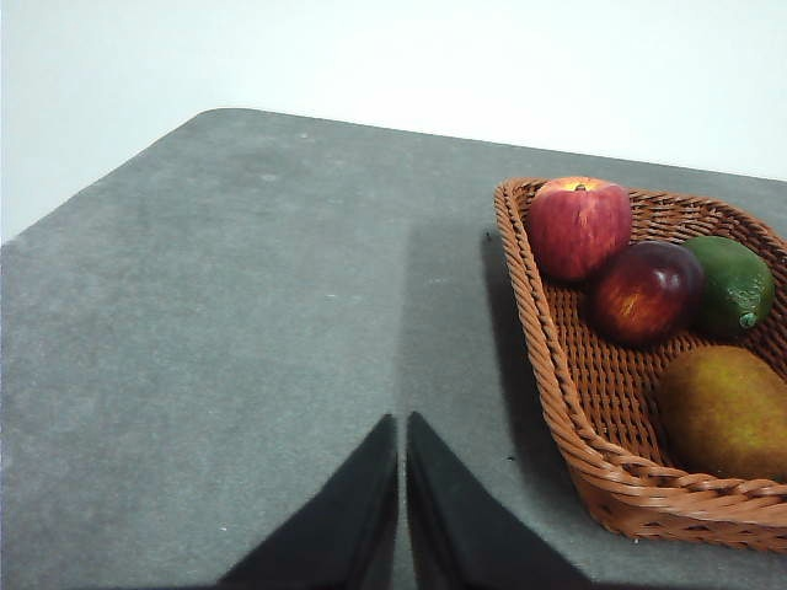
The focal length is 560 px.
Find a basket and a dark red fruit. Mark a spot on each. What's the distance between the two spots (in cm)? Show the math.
Basket: pixel (578, 430), depth ≈ 20.6 cm
Dark red fruit: pixel (646, 291), depth ≈ 31.5 cm
Gap across the image ≈ 8.9 cm
Depth gap = 31.5 − 20.6 = 10.9 cm
Straight-line distance = √(gap across the image² + depth gap²) = √(8.9² + 10.9²) = 14.1 cm
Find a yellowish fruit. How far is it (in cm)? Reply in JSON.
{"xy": [726, 412], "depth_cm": 24.3}
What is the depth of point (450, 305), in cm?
37.8
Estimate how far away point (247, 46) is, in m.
0.654
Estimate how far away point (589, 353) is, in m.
0.334
